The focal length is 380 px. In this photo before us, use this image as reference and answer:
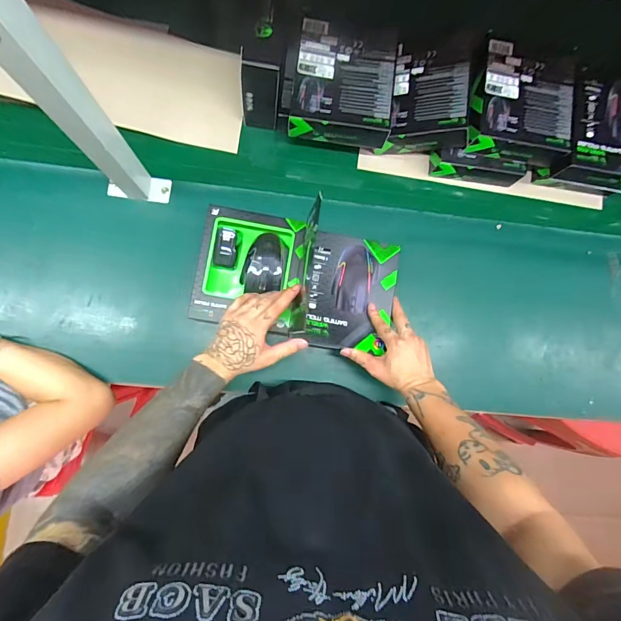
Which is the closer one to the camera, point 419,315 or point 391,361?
point 391,361

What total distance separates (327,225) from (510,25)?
1.361 ft

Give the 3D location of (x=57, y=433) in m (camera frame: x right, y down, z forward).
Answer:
(-0.344, 0.167, 0.522)

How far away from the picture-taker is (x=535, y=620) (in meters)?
0.208

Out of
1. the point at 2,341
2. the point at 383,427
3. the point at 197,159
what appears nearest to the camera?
the point at 383,427

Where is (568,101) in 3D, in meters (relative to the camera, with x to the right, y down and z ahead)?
(0.413, -0.334, 0.615)

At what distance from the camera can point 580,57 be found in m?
0.621

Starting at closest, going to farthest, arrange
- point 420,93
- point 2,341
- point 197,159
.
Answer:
point 2,341 → point 420,93 → point 197,159

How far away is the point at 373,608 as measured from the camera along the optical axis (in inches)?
8.49

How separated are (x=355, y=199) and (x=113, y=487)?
0.636 m

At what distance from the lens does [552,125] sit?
61.0 centimetres

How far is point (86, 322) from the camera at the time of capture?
0.619 metres

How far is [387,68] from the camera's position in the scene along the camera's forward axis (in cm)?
59.1

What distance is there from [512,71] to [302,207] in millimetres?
397

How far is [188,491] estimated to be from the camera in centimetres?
30.7

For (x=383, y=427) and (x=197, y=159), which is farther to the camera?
(x=197, y=159)

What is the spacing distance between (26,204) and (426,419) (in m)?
0.693

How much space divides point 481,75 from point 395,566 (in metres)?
0.690

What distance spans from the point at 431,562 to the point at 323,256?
449 mm

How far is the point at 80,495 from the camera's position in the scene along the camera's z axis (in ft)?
1.142

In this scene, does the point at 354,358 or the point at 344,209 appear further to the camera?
the point at 344,209

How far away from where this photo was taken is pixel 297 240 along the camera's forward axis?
61.0cm

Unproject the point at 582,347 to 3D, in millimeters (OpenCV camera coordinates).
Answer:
(489, 66, 689)
